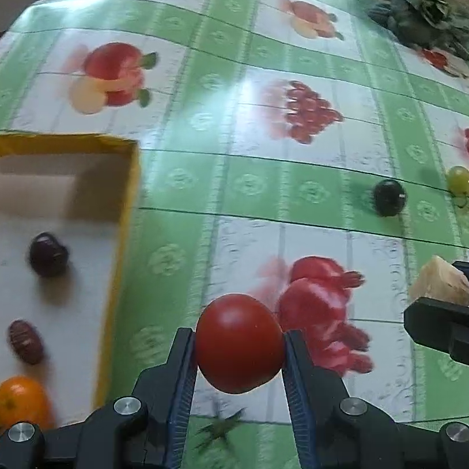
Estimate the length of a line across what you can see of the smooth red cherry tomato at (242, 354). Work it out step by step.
Actual size ≈ 3.1 cm
Endpoints: (215, 299), (258, 385)
Size in pixels = √((258 − 215)² + (385 − 299)²) = 96 px
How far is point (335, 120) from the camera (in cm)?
30.9
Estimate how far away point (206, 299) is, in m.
0.223
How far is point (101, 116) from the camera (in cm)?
28.0
